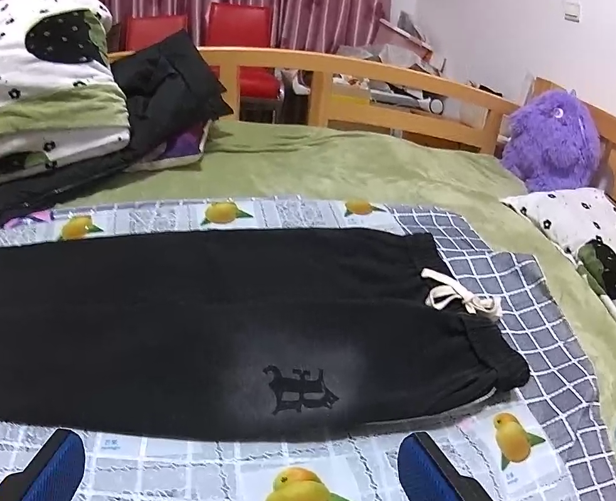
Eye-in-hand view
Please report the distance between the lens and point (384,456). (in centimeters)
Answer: about 31.3 centimeters
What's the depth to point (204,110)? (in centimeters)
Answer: about 86.4 centimeters
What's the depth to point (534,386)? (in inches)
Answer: about 16.4 inches
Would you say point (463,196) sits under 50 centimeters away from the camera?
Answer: no
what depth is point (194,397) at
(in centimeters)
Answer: about 32.4 centimeters
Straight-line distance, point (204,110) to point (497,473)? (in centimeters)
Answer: about 89.3 centimeters
